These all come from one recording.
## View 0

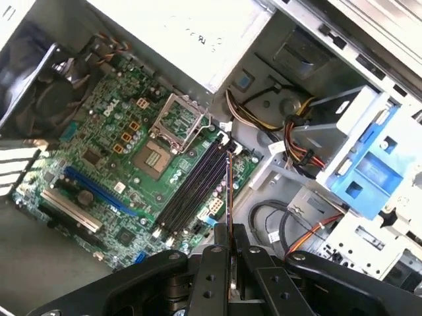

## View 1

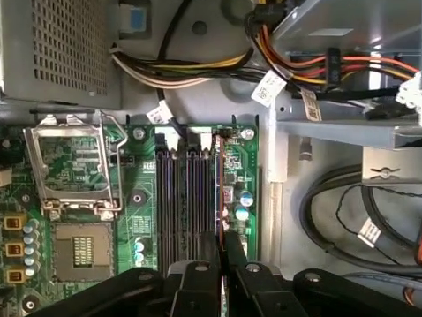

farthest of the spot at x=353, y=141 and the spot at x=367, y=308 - The spot at x=353, y=141.
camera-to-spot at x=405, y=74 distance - 0.215 m.
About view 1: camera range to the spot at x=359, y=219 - 0.260 m.
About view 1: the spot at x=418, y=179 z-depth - 0.199 m.
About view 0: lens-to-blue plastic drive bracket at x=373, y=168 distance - 0.205 m.
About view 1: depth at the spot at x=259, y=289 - 0.105 m.
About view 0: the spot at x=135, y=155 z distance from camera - 0.345 m.
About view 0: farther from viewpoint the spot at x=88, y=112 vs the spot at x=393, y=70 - The spot at x=88, y=112.
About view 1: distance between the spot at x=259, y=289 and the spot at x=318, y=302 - 0.018 m.
